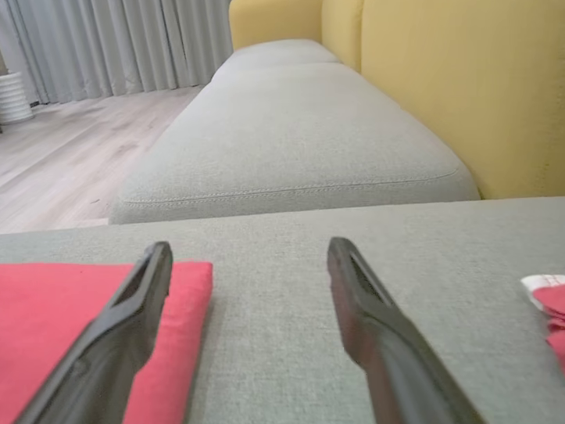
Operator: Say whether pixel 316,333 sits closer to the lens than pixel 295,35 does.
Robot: Yes.
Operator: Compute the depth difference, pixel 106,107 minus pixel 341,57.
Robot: 1.325m.
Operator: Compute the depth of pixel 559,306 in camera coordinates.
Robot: 0.210m.
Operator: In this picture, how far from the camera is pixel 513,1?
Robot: 0.508m.
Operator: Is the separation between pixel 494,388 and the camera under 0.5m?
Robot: Yes.
